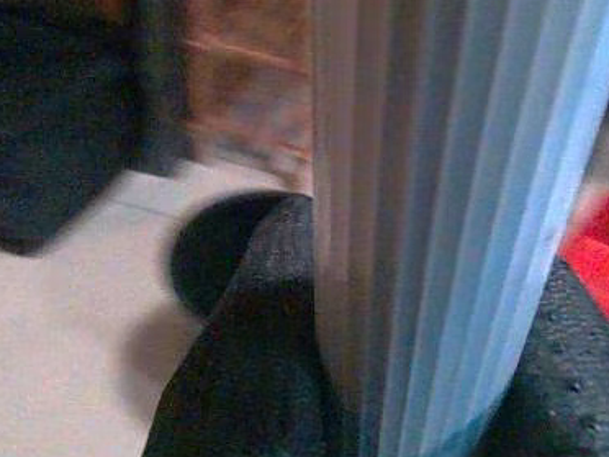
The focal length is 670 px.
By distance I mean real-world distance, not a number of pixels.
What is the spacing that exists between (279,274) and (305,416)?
17mm

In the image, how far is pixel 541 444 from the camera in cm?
6.0

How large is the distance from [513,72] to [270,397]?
35 mm

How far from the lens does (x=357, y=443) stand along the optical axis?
6.9cm

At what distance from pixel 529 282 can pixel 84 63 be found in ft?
3.451

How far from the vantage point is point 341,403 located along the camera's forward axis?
0.068m

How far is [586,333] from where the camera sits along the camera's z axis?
0.066 m

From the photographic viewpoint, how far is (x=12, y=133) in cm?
89.1

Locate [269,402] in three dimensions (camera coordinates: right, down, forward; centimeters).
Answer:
(-0.3, 1.5, 6.1)

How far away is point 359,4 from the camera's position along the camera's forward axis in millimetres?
53

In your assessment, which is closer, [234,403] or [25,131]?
[234,403]

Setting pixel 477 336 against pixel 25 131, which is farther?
pixel 25 131

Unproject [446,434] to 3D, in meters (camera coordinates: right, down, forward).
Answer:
(0.014, 0.020, 0.066)

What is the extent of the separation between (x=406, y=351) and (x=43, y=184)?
3.244ft

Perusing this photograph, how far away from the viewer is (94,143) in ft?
3.375

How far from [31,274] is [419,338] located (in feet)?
3.342

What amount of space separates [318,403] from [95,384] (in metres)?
0.888

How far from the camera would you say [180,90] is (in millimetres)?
1083

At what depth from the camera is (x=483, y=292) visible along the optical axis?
0.181ft

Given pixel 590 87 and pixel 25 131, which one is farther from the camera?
pixel 25 131

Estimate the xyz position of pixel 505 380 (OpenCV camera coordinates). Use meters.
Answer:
(0.020, 0.015, 0.065)
